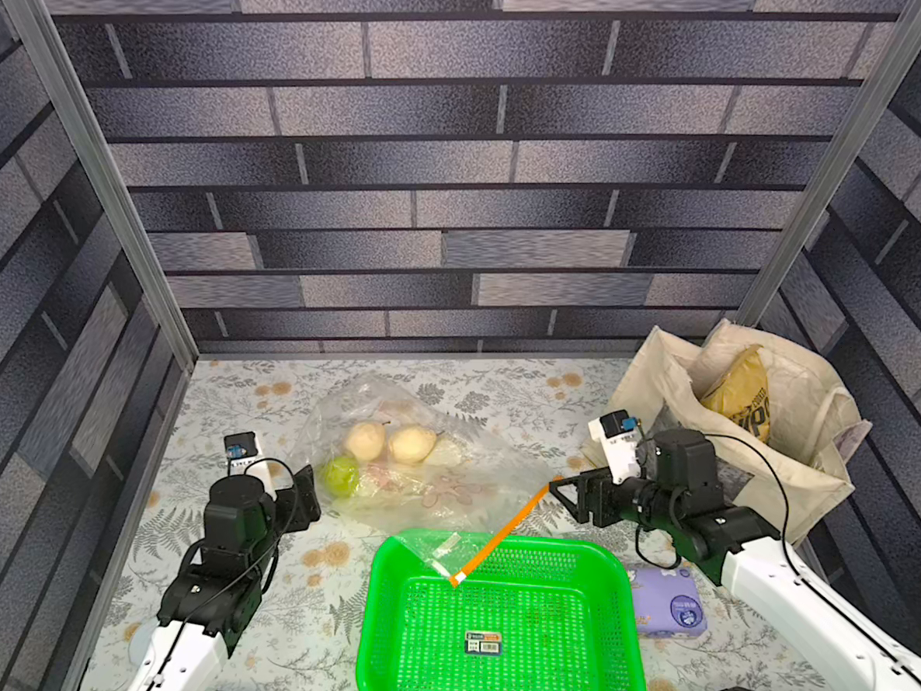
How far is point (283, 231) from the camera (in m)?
1.038
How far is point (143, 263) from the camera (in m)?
1.050
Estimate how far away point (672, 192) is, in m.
0.989
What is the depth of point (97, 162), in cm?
90.0
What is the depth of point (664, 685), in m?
0.816
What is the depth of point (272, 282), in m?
1.123
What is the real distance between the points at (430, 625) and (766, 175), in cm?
93.4
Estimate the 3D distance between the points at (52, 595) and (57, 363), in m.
0.342
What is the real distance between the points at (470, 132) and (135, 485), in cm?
88.0
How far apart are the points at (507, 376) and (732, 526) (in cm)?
66.1
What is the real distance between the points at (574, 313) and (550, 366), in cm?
12.4
